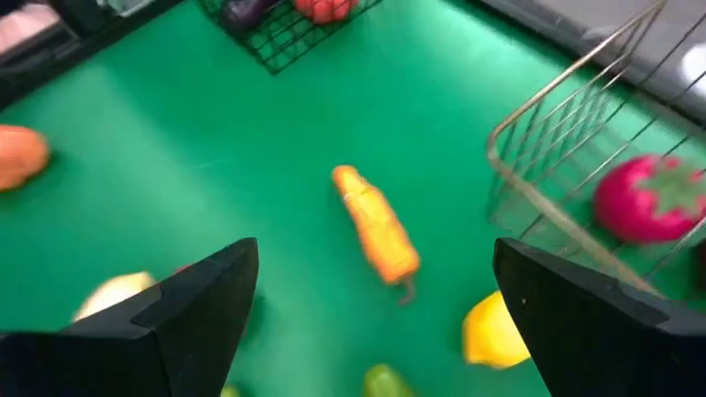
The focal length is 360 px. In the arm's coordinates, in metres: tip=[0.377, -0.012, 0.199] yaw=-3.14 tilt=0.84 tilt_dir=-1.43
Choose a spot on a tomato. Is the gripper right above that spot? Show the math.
Tomato: pixel (651, 192)
Where the gripper would land: (403, 331)
Offset right in the image ≈ 0.185 m
Offset up in the image ≈ 0.087 m
Image right, in the arm's axes = (cos(yaw), sin(yaw)) = (cos(-3.14), sin(-3.14)) = (-1.000, -0.002)
Image up, in the arm's axes = (-sin(yaw), cos(yaw)) = (0.002, -1.000)
Move = offset right × image right + offset up × image up = 0.185 × (-1.000, -0.002) + 0.087 × (0.002, -1.000) = (-0.185, -0.087) m
Target = tip + move = (0.377, -0.012) + (-0.185, -0.087) = (0.192, -0.099) m
Distance to move = √((-0.185)² + (-0.087)²) = 0.204 m
Lined up (within 0.02 m)? 0.204 ≥ 0.02, so no
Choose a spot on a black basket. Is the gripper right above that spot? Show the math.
Black basket: pixel (288, 34)
Where the gripper would land: (403, 331)
Offset right in the image ≈ -0.123 m
Offset up in the image ≈ 0.355 m
Image right, in the arm's axes = (cos(yaw), sin(yaw)) = (cos(-3.14), sin(-3.14)) = (-1.000, -0.002)
Image up, in the arm's axes = (-sin(yaw), cos(yaw)) = (0.002, -1.000)
Move = offset right × image right + offset up × image up = -0.123 × (-1.000, -0.002) + 0.355 × (0.002, -1.000) = (0.124, -0.355) m
Target = tip + move = (0.377, -0.012) + (0.124, -0.355) = (0.501, -0.367) m
Distance to move = √(0.124² + (-0.355)²) = 0.376 m
Lined up (within 0.02 m)? 0.376 ≥ 0.02, so no
